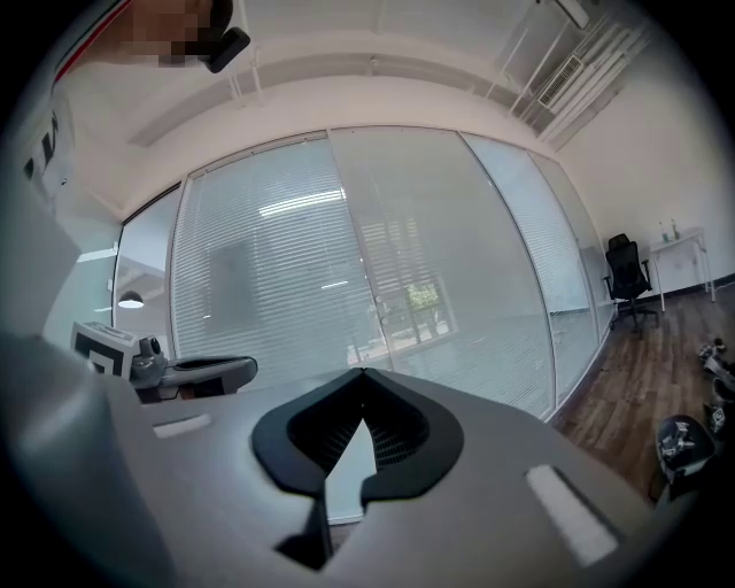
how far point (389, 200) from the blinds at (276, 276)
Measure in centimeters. 61.5
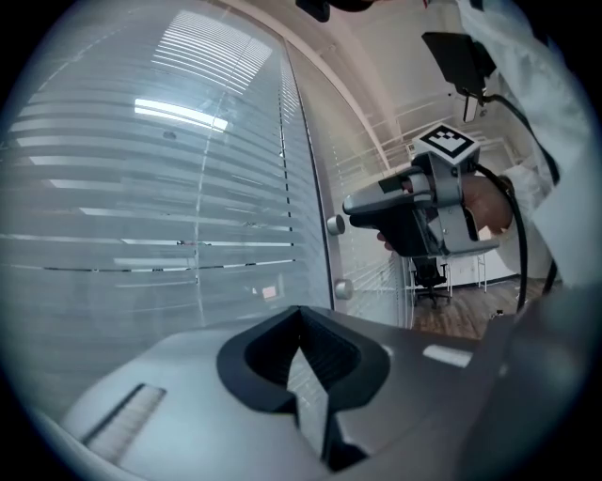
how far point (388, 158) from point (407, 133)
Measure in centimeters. 63.2
